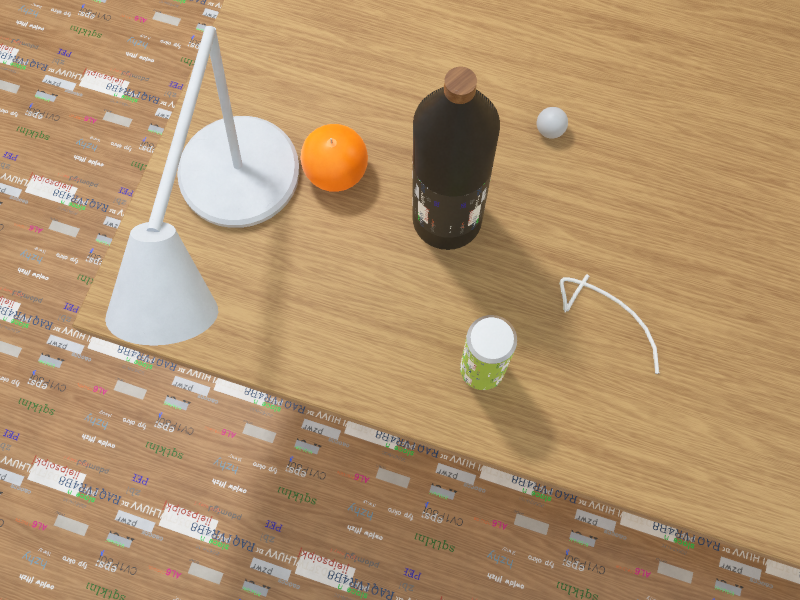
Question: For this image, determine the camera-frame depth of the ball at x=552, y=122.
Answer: 110 cm

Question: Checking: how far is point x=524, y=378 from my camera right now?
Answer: 104 cm

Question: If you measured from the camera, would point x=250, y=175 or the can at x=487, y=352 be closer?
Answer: the can at x=487, y=352

